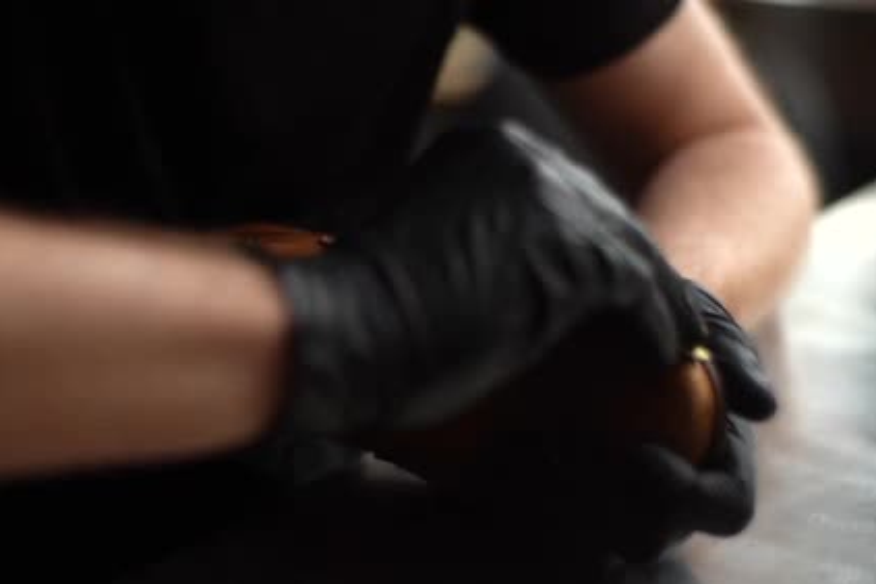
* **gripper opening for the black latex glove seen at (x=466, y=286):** 10.2 cm.
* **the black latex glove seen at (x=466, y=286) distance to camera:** 93.2 cm.
